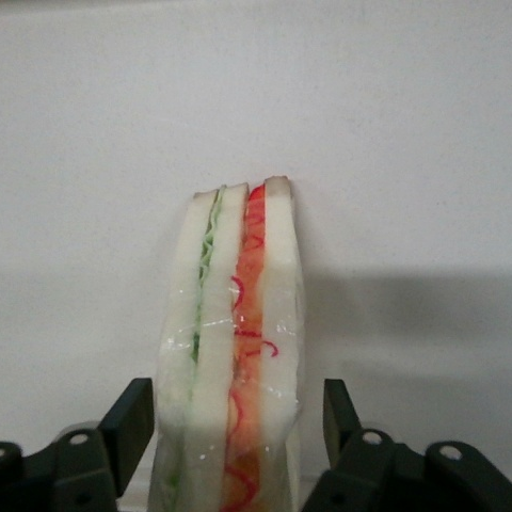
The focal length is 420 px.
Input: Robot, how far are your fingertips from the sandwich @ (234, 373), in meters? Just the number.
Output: 0.028
